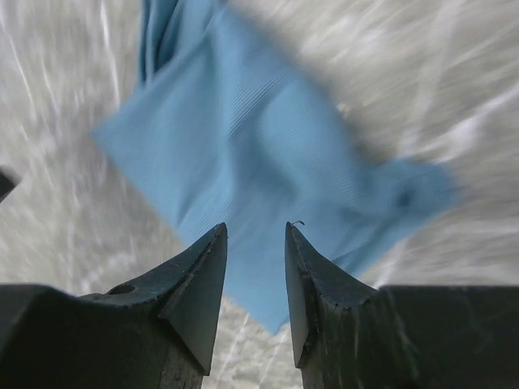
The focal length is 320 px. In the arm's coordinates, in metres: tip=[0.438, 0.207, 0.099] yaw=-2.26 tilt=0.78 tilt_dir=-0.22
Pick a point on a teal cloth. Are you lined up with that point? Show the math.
Teal cloth: pixel (225, 135)
Spot straight below the gripper: (300, 203)
Gap right in the picture ≈ -0.040 m
Gap up in the picture ≈ 0.044 m
Picture right, in the arm's axes = (cos(yaw), sin(yaw)) = (cos(-2.26), sin(-2.26)) = (-0.636, -0.772)
Picture up, in the arm's axes = (-sin(yaw), cos(yaw)) = (0.772, -0.636)
Move = gap right × picture right + gap up × picture up = -0.040 × (-0.636, -0.772) + 0.044 × (0.772, -0.636) = (0.059, 0.003) m
New position = tip + move = (0.438, 0.207) + (0.059, 0.003) = (0.497, 0.210) m
Distance to move = √(0.059² + 0.003²) = 0.059 m
Lined up (within 0.02 m)? 0.059 ≥ 0.02, so no
